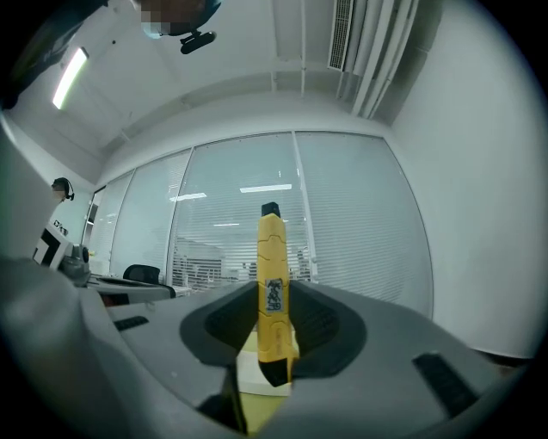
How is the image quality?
Wide-angle fisheye distortion, somewhat soft, with dark corners.
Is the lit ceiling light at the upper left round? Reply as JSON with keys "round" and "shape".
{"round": false, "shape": "long and straight"}
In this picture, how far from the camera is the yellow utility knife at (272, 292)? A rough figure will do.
around 10 cm
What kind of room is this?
It looks like an indoor office or lab space with white walls and glass partitions.
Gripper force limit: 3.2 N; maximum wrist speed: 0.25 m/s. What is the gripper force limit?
The gripper force limit is 3.2 N.
